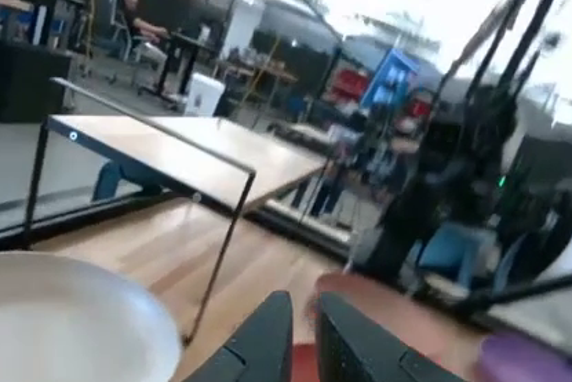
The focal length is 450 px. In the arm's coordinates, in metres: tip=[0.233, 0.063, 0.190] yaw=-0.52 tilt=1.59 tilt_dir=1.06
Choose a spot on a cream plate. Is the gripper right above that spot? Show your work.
Cream plate: pixel (31, 342)
Going straight down, the gripper lands: below the image
Gap right in the image ≈ -0.134 m
Gap up in the image ≈ 0.203 m
Image right, in the arm's axes = (cos(yaw), sin(yaw)) = (cos(-0.52), sin(-0.52)) = (0.868, -0.497)
Image up, in the arm's axes = (-sin(yaw), cos(yaw)) = (0.497, 0.868)
Move = gap right · image right + gap up · image up = -0.134 · (0.868, -0.497) + 0.203 · (0.497, 0.868) = (-0.015, 0.243) m
Goal = tip + move = (0.233, 0.063) + (-0.015, 0.243) = (0.218, 0.306) m
Distance to move = √((-0.015)² + 0.243²) = 0.243 m
Lined up (within 0.02 m)? 0.243 ≥ 0.02, so no
